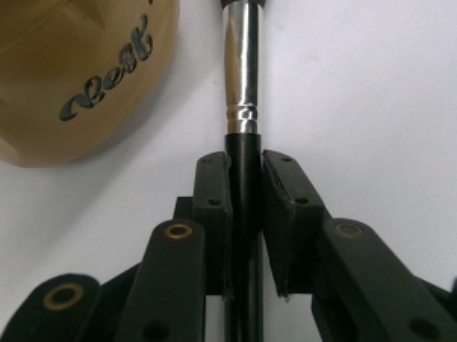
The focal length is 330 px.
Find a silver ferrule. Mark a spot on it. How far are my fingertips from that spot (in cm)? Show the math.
Where the fingertips would meet: at (237, 181), depth: about 11.4 cm
Silver ferrule: at (242, 12), depth: about 9.8 cm
Ahead = object depth - fingertip depth = 9.8 - 11.4 = -1.6 cm
Right of the fingertips: about 0.0 cm
Down from the fingertips: about -5.2 cm
Total distance = sqrt(ahead^2 + right^2 + down^2) = sqrt((-1.6)^2 + 0.0^2 + (-5.2)^2) = 5.4 cm
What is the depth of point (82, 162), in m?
0.12
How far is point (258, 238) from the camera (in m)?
0.09
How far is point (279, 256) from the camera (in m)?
0.08
